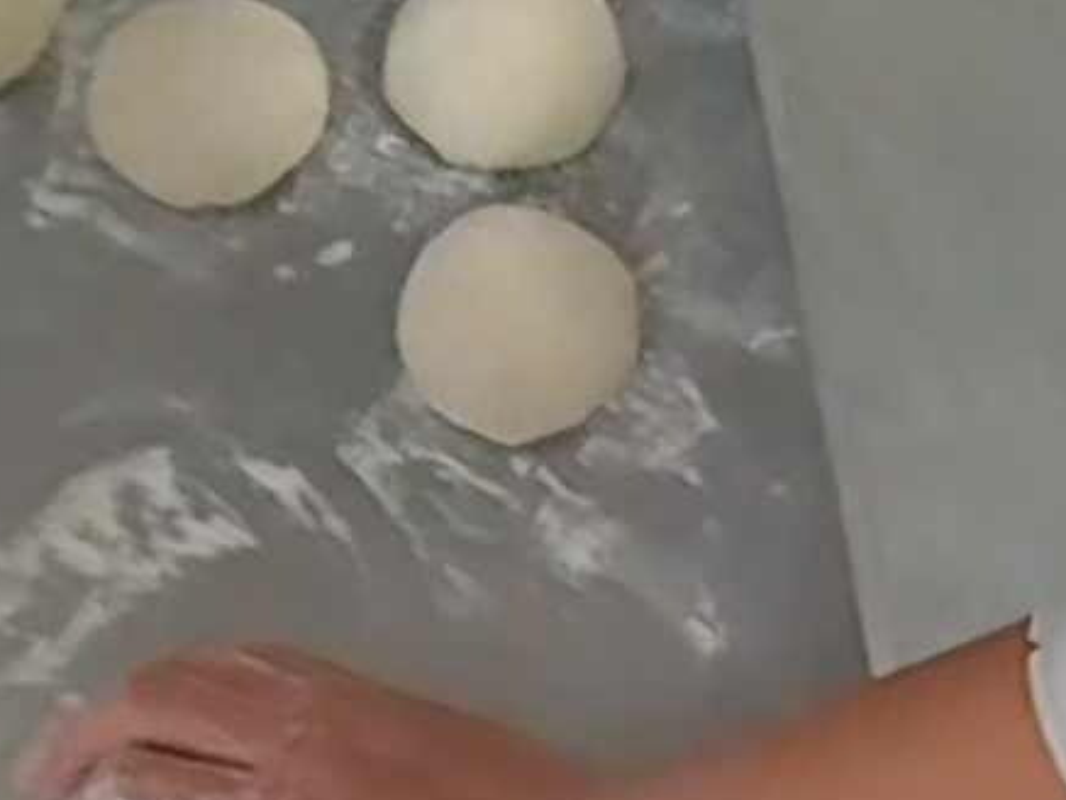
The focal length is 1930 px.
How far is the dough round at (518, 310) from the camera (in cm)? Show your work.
Edge pixels: (394, 330), (641, 330)
Real size ~ 7.1 cm
Size in the image = 641 - 394 = 247 px
Distance = focal length * real size / size in the image = 1930 * 7.1 / 247 = 55.5 cm
